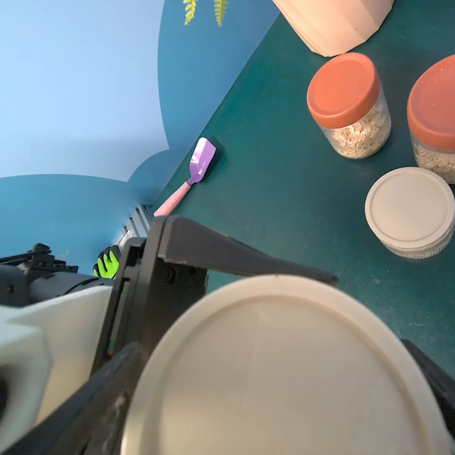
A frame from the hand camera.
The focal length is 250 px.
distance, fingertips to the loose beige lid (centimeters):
22.5
